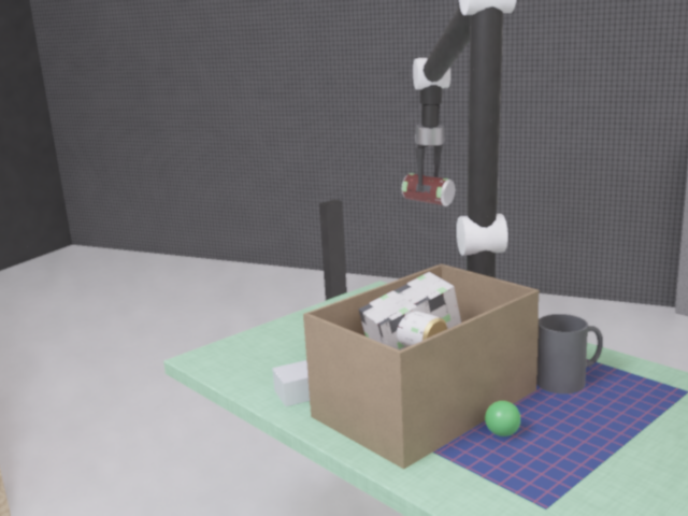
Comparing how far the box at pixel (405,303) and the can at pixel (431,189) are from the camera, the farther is the can.
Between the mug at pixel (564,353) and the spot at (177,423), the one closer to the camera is the mug at pixel (564,353).
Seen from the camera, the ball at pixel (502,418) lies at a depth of 1.00 m.
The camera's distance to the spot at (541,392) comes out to 1.13 m.
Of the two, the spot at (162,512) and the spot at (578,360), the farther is the spot at (162,512).
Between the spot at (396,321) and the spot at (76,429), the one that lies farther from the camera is the spot at (76,429).
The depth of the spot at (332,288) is 2.76 m.
